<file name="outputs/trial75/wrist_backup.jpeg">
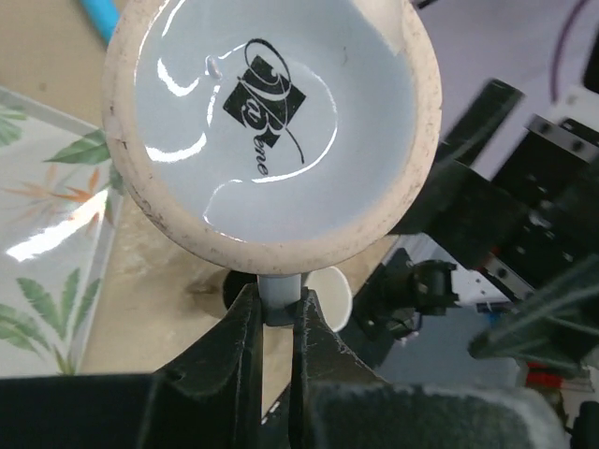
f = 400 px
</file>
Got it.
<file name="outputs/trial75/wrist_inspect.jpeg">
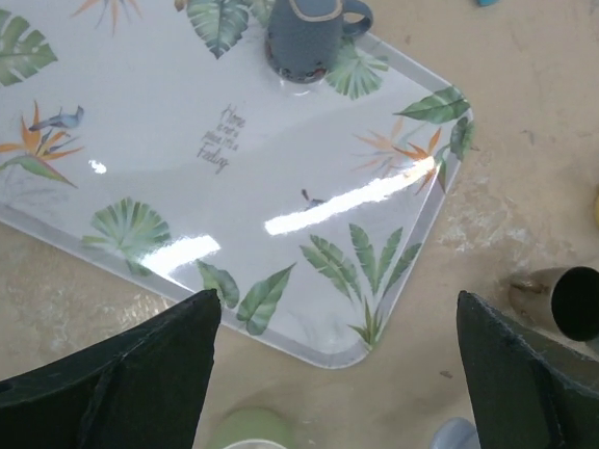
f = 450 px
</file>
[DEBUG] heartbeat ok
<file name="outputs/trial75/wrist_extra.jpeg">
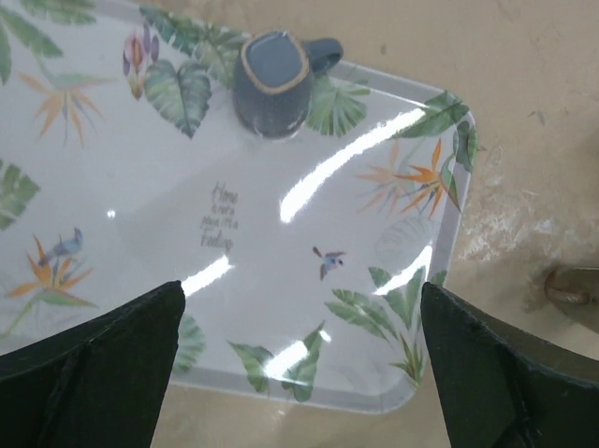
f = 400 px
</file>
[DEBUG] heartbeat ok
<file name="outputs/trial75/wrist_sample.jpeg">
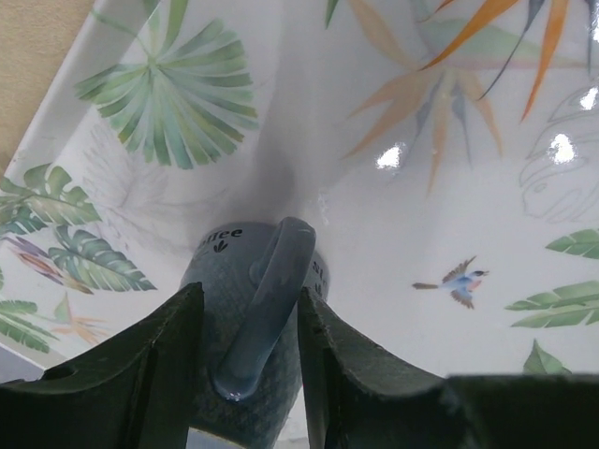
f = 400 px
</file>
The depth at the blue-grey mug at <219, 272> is 0.164 m.
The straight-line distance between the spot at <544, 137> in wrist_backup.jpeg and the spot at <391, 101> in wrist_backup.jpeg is 0.184 m.
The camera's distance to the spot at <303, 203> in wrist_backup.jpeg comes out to 0.087 m.
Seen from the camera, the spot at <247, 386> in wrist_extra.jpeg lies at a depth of 0.364 m.
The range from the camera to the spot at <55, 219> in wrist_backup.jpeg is 0.410 m.
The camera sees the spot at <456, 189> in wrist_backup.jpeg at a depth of 0.245 m.
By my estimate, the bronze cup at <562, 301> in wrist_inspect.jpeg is 0.416 m from the camera.
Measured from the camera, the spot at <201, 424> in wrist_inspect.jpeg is 0.412 m away.
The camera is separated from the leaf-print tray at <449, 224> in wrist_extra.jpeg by 0.369 m.
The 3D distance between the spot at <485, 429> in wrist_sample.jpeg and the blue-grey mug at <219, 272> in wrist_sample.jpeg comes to 0.141 m.
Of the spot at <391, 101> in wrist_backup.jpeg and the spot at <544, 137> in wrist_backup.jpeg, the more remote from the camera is the spot at <544, 137> in wrist_backup.jpeg.
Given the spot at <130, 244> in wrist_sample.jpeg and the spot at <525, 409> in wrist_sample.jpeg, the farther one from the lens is the spot at <130, 244> in wrist_sample.jpeg.
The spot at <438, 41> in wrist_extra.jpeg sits 0.373 m from the camera.
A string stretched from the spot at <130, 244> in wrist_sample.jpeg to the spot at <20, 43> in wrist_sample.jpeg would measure 0.104 m.
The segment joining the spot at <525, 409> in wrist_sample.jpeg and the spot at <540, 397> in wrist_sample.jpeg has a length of 0.002 m.
